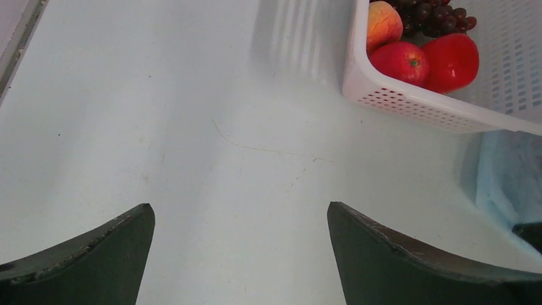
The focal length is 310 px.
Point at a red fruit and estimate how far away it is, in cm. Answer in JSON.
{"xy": [398, 58], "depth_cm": 36.5}
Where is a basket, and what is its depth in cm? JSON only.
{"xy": [516, 43], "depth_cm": 41.4}
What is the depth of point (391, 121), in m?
0.428
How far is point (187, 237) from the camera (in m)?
0.334
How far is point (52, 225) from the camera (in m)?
0.311
